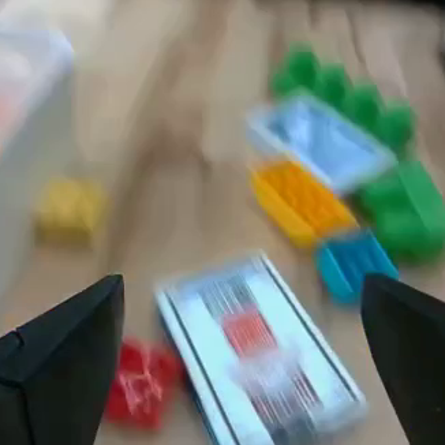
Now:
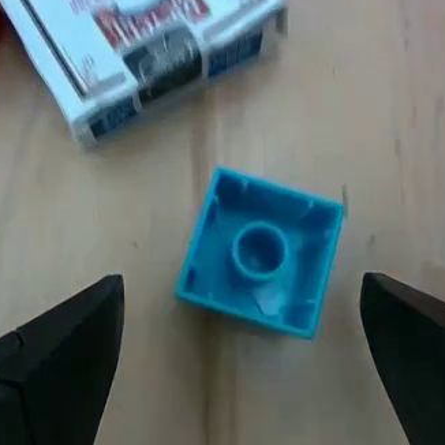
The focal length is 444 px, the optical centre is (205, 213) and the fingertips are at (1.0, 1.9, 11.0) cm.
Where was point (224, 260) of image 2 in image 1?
out of view
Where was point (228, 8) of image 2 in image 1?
[335, 406]
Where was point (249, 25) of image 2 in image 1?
[349, 420]
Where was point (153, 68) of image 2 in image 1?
out of view
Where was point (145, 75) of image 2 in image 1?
out of view
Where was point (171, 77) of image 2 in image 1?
out of view
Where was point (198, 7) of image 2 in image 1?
[317, 404]
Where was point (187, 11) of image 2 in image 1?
[310, 406]
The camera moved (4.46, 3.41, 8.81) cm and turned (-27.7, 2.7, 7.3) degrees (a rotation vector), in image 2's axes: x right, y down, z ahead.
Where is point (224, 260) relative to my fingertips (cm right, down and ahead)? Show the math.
In image 1: out of view, so can't triangulate
Estimated depth: about 11.9 cm
Right of the camera = (x - centre x) * depth / focal length = (224 - 205) * 11.9 / 444 = 0.5 cm
Down from the camera = (y - centre y) * depth / focal length = (260 - 213) * 11.9 / 444 = 1.3 cm
From the fingertips = (right, down, depth) - fingertips = (0.5, 1.3, 11.9) - (1.0, 1.9, 11.0) = (-0.5, -0.6, 0.9) cm
Is that point where the fingertips would close? maybe
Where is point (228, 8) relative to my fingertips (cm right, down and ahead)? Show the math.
In image 1: (335, 406)
Lens distortion: small
Corrected for the turn = (335, 406) rotated by (27.7, -2.7, -7.3) degrees = (312, 165)
Parallax in y = 165 - 8 = 157 px
Pixels from centre = 165 - 213 = -48 px
Depth = (focal length * move down - pixels from centre * move ahead) / parallax = (444 * 3.41 - (-48) * 8.81) / 157 = (1514.04 - (-422.88)) / 157 = 1936.92 / 157 = 12.3 cm
Right of the camera = (x - centre x) * depth / focal length = (228 - 205) * 12.3 / 444 = 0.6 cm
Down from the camera = (y - centre y) * depth / focal length = (8 - 213) * 12.3 / 444 = -5.7 cm
From the fingertips = (right, down, depth) - fingertips = (0.6, -5.7, 12.3) - (1.0, 1.9, 11.0) = (-0.4, -7.6, 1.3) cm
Is that point where the fingertips would close? no
